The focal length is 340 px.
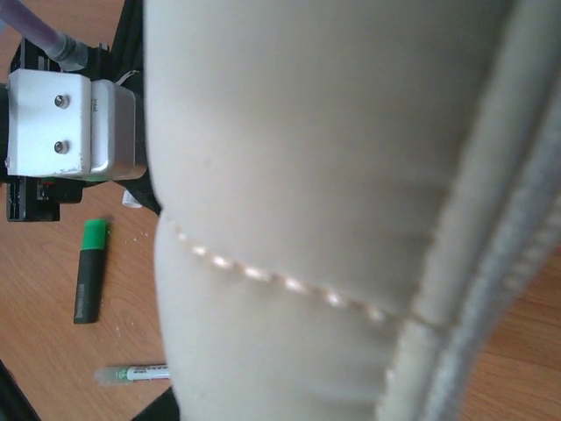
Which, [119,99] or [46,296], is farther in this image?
[46,296]

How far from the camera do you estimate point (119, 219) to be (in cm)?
36.7

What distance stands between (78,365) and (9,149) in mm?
265

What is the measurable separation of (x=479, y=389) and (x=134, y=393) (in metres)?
0.268

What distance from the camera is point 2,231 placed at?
455 millimetres

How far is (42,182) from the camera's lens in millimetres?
184

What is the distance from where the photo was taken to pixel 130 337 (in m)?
0.316

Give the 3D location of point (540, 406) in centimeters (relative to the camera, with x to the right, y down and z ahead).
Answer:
(14.0, 10.6, 18.4)

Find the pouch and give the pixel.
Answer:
[316,175]

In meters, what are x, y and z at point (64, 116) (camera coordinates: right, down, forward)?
(-0.093, -0.040, 0.146)

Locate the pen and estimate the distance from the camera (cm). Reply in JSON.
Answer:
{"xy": [136, 374], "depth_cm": 29.1}

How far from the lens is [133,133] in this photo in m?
0.158

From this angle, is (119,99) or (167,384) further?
(167,384)

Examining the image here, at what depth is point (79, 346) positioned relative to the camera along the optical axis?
340mm

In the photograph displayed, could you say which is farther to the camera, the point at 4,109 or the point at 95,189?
the point at 95,189

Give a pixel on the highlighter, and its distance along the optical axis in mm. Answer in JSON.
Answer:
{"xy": [88, 282], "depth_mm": 343}

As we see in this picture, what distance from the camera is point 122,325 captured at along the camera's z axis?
1.062 ft

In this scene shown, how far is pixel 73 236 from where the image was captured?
15.40 inches

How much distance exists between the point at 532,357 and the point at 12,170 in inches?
11.16

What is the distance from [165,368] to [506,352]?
0.246 meters
